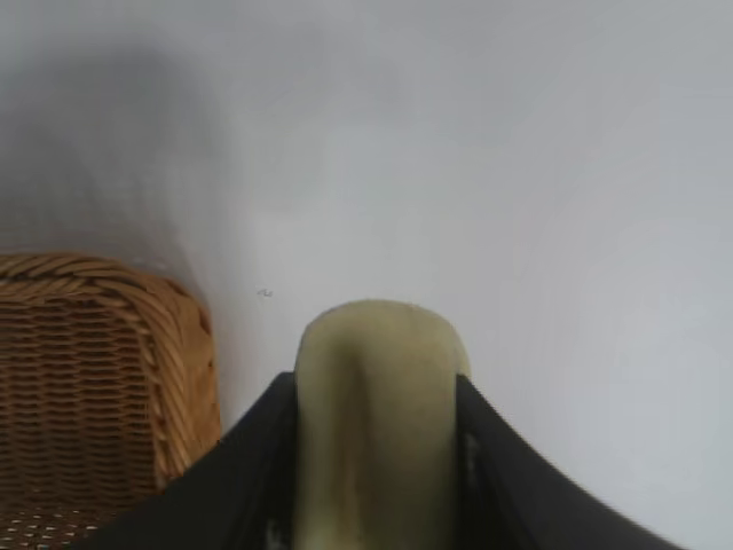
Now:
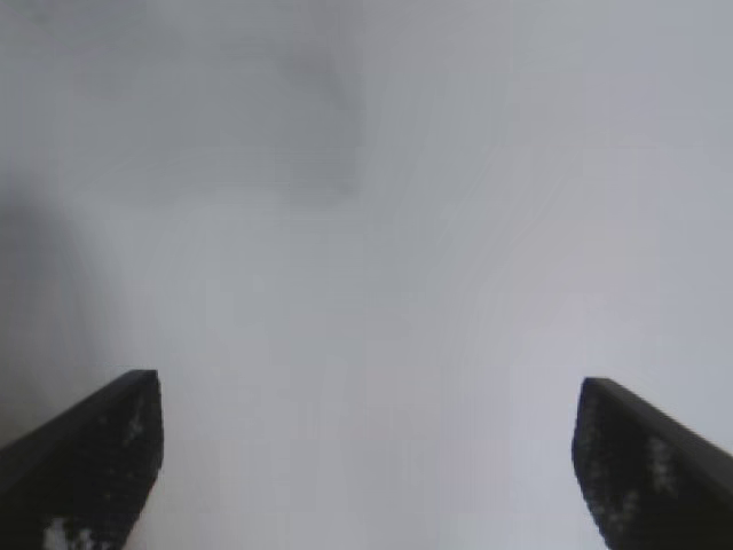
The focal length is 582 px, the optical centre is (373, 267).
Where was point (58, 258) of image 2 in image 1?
[197, 104]
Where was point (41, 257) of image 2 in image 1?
[183, 102]
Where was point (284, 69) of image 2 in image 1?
out of view
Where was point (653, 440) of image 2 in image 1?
on the gripper
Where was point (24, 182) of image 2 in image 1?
[172, 35]
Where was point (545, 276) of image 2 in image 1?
[641, 134]
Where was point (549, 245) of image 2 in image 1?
[647, 103]
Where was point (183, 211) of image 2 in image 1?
[304, 63]
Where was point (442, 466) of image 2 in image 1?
[525, 316]
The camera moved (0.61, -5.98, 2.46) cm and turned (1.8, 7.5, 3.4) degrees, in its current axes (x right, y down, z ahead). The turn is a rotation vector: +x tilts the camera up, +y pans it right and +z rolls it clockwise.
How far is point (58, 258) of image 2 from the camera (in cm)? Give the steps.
Same point in image 1: (197, 104)
Lens distortion: small
Without the rotation = (197, 104) rotated by (-1.8, -7.5, -3.4) degrees = (102, 129)
Shift in y = 129 − 258 = -129 px
Pixels from centre = 129 − 267 = -138 px
Depth = (focal length × move down − pixels from centre × move ahead) ÷ shift = (582 × (-5.98) − (-138) × 2.46) ÷ (-129) = (-3480.36 − (-339.48)) ÷ (-129) = -3140.88 ÷ (-129) = 24.3 cm
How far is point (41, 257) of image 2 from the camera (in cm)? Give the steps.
Same point in image 1: (183, 102)
Lens distortion: small
Without the rotation = (183, 102) rotated by (-1.8, -7.5, -3.4) degrees = (87, 128)
Shift in y = 128 − 257 = -129 px
Pixels from centre = 128 − 267 = -139 px
Depth = (focal length × move down − pixels from centre × move ahead) ÷ shift = (582 × (-5.98) − (-139) × 2.46) ÷ (-129) = (-3480.36 − (-341.94)) ÷ (-129) = -3138.42 ÷ (-129) = 24.3 cm
